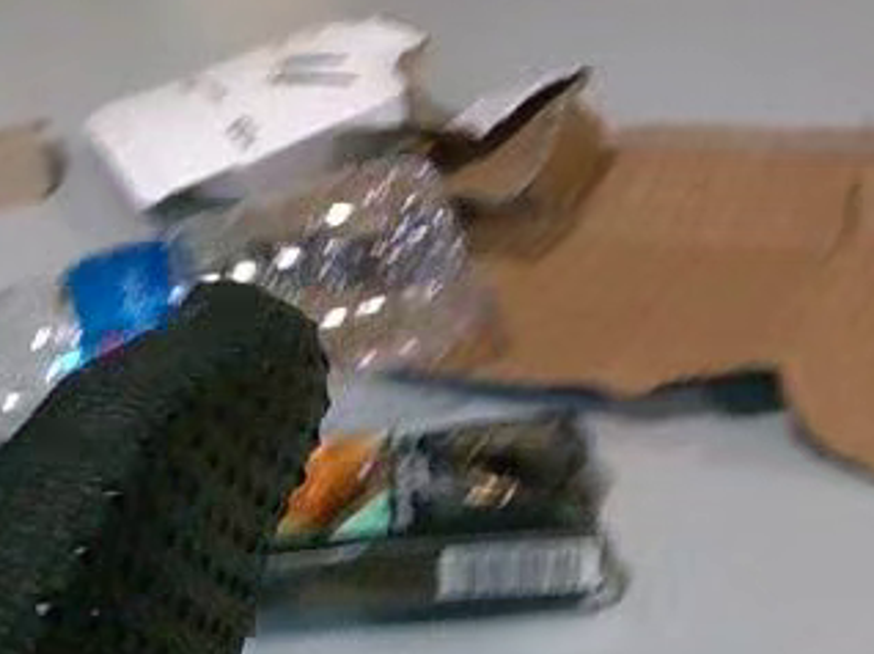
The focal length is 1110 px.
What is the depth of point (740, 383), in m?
0.271
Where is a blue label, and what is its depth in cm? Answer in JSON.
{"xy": [122, 289], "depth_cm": 24.2}
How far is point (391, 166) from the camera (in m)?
0.266
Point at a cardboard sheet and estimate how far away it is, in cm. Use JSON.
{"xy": [872, 267], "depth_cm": 30.6}
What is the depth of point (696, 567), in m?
0.220
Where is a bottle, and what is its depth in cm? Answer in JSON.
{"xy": [366, 254], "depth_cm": 25.5}
